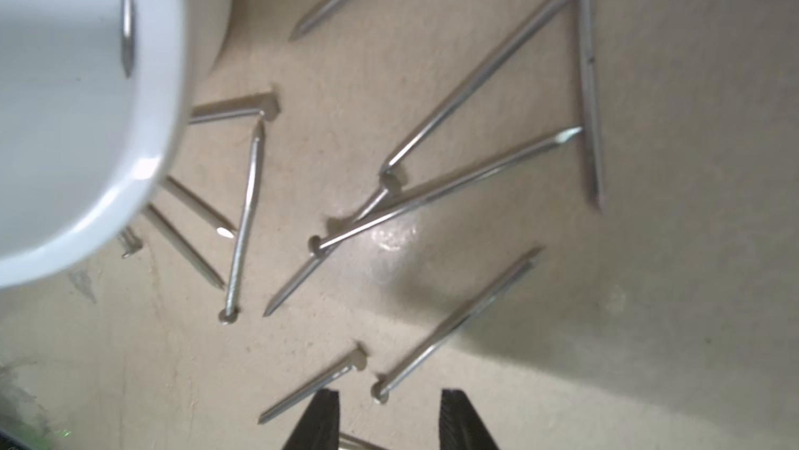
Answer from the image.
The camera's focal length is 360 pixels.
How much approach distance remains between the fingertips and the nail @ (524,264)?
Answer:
roughly 16 mm
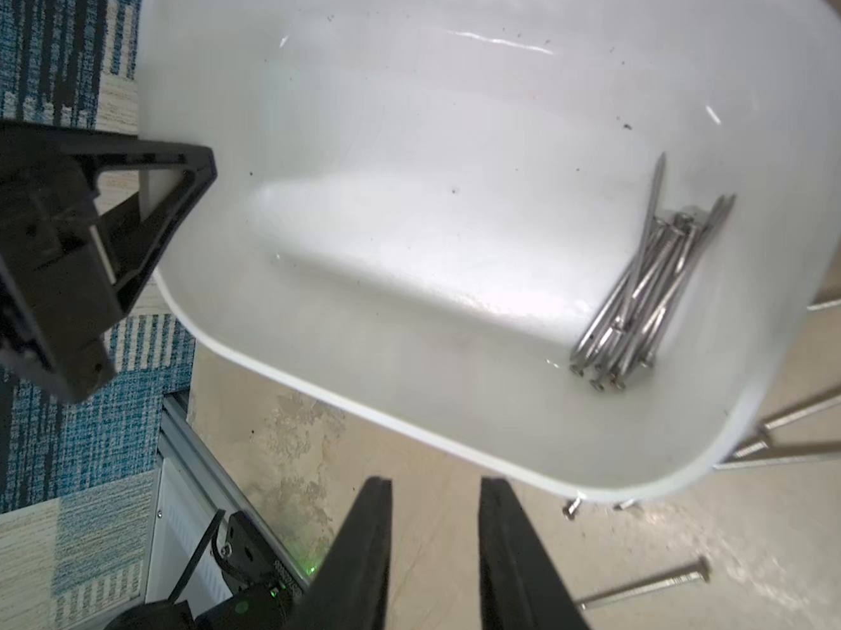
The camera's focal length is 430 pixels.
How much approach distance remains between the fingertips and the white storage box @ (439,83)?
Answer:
roughly 166 mm
